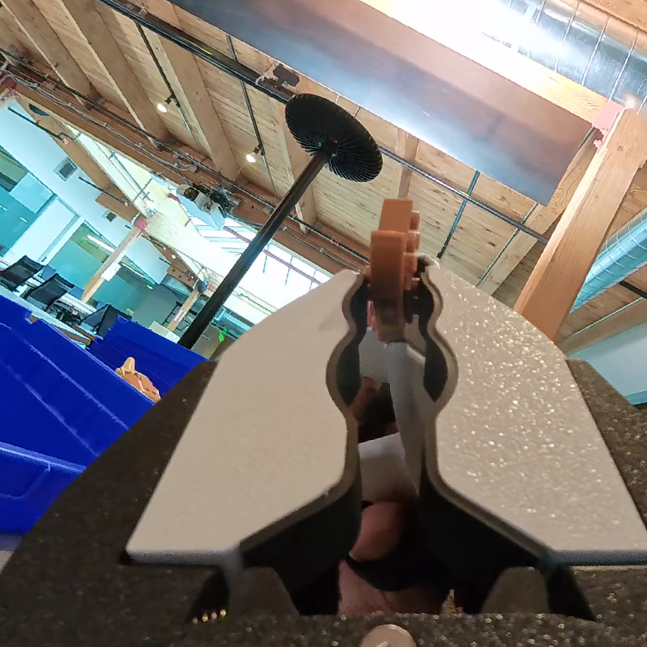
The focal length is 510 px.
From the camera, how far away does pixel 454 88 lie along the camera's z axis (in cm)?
240.1

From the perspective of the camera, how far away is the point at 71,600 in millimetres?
64

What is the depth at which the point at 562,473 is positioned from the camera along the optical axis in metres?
0.069

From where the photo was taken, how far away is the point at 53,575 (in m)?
0.067

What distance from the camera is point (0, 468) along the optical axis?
321 millimetres

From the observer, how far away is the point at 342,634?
52 mm

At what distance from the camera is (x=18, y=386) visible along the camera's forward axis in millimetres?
508

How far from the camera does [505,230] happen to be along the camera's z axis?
14.972 feet

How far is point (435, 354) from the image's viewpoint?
97mm
